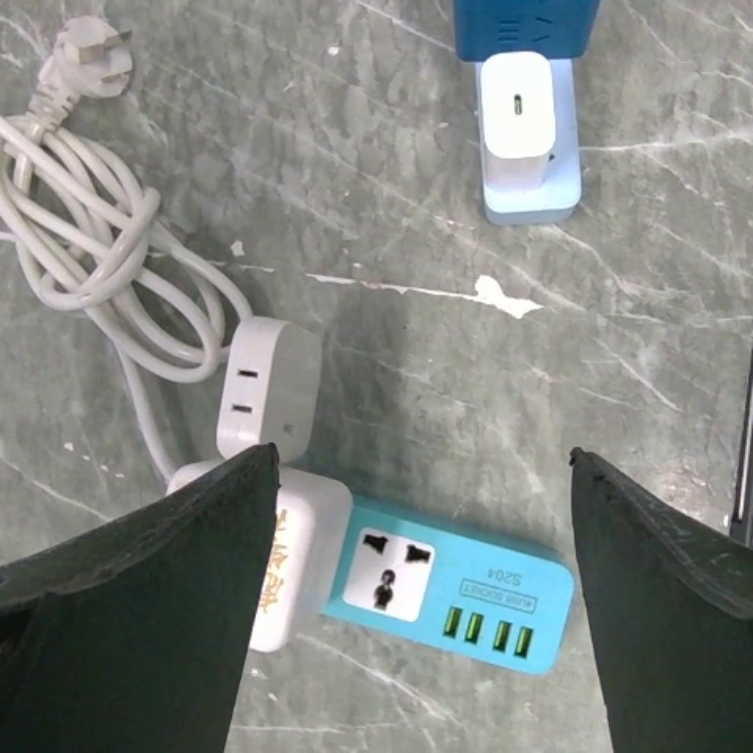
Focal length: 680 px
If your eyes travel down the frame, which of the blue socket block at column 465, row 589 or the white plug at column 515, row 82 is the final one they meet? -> The blue socket block
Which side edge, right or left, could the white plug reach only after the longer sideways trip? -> Left
